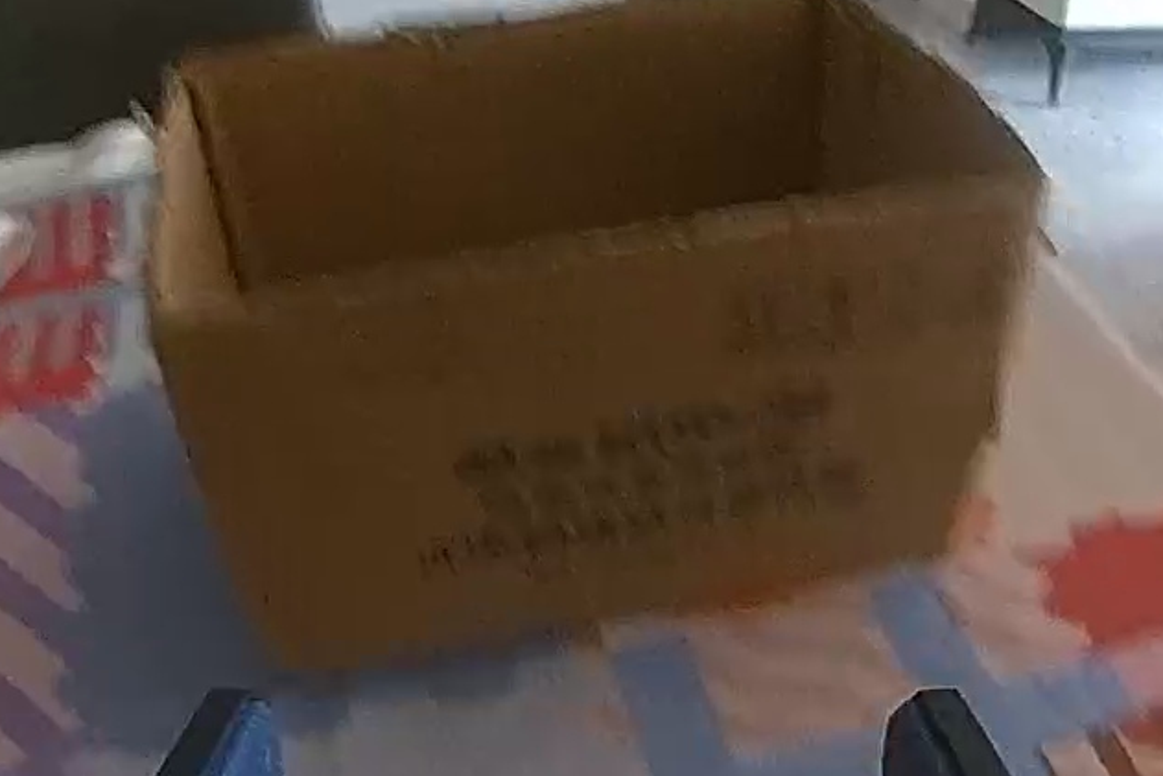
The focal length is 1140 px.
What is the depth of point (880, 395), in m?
0.311
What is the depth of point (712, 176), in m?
0.419
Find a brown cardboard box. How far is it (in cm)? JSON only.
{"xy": [620, 308], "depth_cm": 26.9}
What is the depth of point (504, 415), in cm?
28.4
